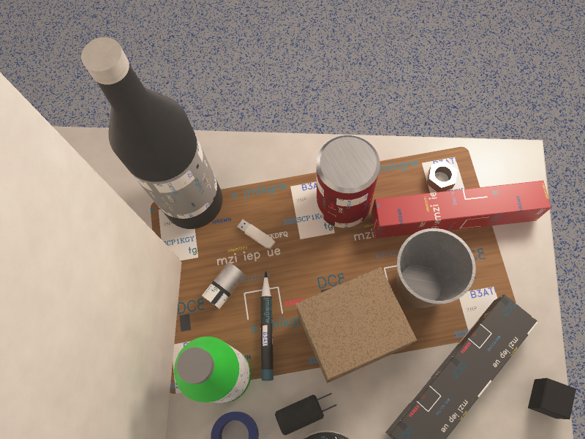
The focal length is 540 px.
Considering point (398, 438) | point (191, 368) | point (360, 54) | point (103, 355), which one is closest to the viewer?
point (103, 355)

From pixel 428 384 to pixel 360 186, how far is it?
0.735 feet

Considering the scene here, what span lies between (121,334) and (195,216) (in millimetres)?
205

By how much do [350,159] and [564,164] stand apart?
39.85 inches

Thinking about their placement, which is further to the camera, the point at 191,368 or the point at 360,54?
the point at 360,54

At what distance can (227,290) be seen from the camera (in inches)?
24.36

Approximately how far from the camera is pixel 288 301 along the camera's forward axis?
63.3 centimetres

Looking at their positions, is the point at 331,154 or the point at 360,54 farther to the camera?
the point at 360,54

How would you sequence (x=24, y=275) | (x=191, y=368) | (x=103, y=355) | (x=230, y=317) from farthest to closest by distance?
(x=230, y=317)
(x=191, y=368)
(x=103, y=355)
(x=24, y=275)

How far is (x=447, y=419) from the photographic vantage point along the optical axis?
0.55 m

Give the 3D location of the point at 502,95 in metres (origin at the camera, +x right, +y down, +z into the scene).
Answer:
(0.555, -0.327, 1.422)

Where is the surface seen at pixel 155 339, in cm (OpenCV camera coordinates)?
(-14.1, 12.3, 55.2)

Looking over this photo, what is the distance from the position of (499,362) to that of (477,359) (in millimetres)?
22

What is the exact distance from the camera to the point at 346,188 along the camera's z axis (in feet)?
1.79

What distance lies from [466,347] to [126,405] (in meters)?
0.34

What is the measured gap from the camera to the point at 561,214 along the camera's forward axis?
4.293 ft

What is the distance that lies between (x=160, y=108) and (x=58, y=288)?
19.0cm

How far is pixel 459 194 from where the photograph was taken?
2.023 ft

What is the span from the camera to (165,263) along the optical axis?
1.927 feet

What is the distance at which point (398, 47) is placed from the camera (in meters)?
1.49

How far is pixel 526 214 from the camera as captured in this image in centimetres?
62.2

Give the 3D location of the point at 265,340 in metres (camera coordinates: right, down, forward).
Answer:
(-0.030, 0.136, 0.607)
